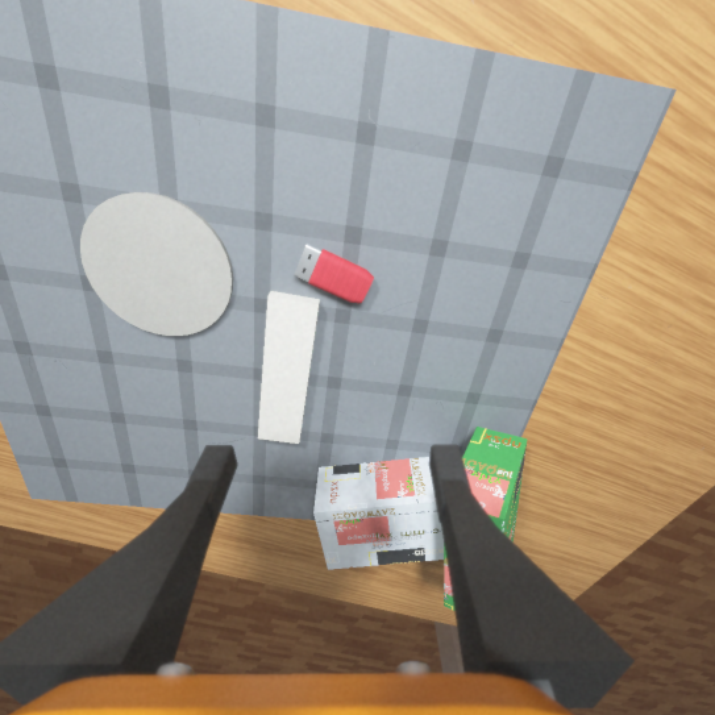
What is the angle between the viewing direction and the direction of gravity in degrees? 29
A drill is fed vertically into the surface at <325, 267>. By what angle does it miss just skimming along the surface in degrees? 89
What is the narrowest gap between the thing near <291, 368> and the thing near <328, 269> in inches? 0.3
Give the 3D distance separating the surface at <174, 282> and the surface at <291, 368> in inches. 3.4
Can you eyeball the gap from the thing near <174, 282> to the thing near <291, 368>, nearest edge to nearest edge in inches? 0.9
